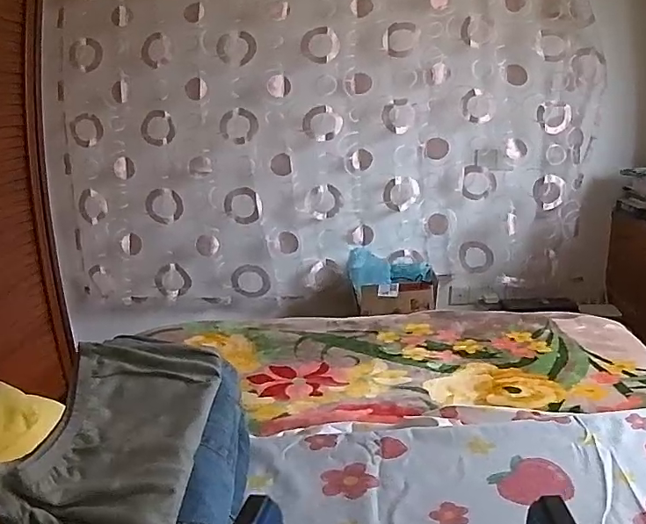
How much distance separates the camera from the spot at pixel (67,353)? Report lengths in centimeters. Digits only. 130
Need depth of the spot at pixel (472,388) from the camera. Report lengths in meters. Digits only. 1.16
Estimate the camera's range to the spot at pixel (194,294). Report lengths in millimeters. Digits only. 2238
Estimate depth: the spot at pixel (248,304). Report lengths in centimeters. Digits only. 226
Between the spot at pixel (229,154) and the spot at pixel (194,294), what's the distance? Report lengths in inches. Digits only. 23
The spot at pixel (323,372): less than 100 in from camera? Yes.
